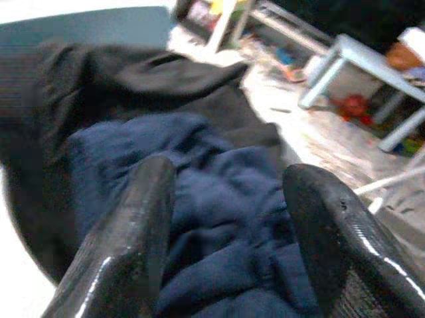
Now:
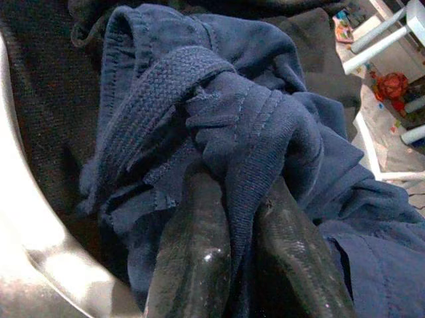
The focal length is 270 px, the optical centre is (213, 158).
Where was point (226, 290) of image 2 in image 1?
on the gripper
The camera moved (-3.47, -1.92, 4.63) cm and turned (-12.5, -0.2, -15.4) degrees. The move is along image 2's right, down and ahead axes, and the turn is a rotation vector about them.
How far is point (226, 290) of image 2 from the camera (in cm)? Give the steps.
Same point in image 1: it moves with the camera, so can't triangulate
Estimated depth ≈ 5.4 cm
